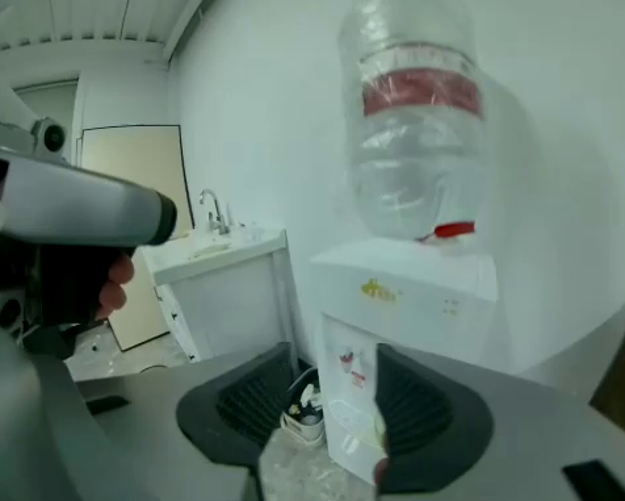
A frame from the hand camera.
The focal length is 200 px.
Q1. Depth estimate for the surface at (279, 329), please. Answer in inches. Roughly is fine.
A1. 38

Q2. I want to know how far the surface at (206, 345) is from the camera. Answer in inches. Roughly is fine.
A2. 26

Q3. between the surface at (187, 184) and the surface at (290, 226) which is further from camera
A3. surface at (187, 184)

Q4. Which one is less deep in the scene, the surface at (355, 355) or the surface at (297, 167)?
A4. surface at (355, 355)

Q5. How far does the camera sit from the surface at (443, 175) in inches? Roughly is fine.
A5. 9

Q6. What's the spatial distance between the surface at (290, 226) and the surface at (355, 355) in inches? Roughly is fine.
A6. 23

